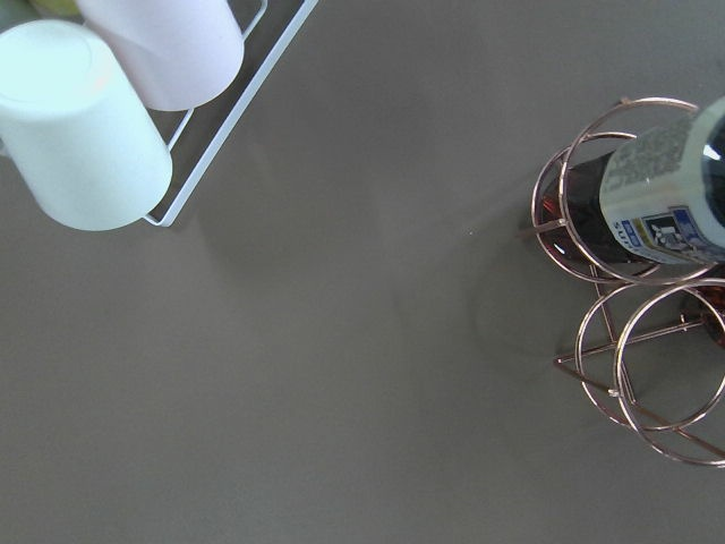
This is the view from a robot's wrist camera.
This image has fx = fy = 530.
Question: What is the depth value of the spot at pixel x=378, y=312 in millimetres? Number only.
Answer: 358

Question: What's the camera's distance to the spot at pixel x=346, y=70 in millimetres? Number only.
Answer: 358

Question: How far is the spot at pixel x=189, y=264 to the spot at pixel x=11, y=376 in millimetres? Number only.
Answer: 158

